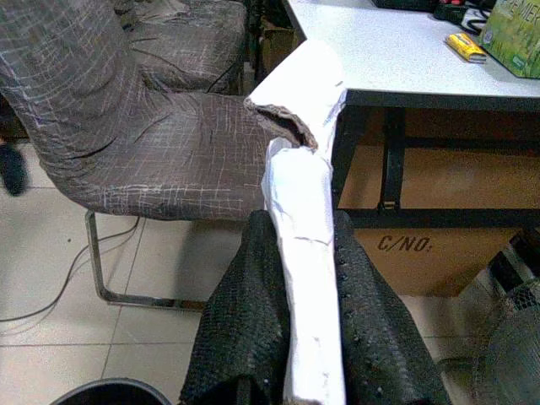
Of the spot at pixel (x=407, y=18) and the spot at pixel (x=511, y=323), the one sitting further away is the spot at pixel (x=511, y=323).
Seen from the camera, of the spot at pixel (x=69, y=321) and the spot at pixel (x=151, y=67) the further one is the spot at pixel (x=151, y=67).
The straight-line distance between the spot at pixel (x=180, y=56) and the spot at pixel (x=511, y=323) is 1082 mm.
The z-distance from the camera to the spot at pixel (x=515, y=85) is 367 mm.
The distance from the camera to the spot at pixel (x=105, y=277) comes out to 961 mm.
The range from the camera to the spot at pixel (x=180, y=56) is 1061 mm.
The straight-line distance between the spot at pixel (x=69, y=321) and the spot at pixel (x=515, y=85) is 1025 mm.
